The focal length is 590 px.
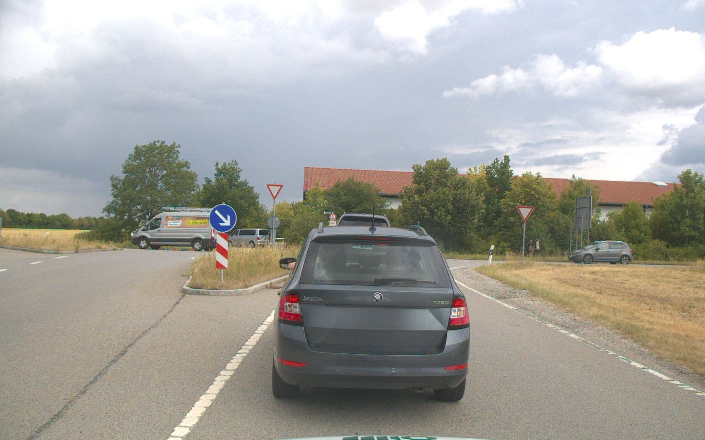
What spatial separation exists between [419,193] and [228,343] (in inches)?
1826

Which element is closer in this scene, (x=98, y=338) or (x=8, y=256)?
(x=98, y=338)

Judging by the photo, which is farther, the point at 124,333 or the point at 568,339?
the point at 568,339

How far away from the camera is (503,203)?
177ft

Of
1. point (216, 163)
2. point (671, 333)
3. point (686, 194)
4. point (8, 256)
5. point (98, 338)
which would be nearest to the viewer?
point (98, 338)

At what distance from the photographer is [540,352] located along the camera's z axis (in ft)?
24.6

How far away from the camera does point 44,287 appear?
43.1 feet

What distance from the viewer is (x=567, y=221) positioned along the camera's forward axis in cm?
5228

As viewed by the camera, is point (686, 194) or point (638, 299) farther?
point (686, 194)

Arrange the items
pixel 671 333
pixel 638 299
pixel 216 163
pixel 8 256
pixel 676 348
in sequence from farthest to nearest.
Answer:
pixel 216 163 > pixel 8 256 > pixel 638 299 > pixel 671 333 > pixel 676 348

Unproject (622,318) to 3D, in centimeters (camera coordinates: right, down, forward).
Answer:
(494, 181, 1107)

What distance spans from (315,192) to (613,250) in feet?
103

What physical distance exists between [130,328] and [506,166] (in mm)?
55945

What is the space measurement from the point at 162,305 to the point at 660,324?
9012 mm

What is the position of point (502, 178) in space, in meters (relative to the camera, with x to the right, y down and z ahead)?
(14.34, -3.67, 59.02)

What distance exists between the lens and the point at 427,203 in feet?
166

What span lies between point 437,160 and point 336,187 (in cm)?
1130

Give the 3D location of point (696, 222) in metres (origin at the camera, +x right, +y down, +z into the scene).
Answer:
(30.60, 0.55, 53.70)

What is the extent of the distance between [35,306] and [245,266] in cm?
708

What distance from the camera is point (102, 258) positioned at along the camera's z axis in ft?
74.1

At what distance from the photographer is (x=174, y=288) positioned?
13212mm

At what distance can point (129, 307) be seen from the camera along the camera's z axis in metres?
10.3

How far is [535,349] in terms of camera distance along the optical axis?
25.2ft
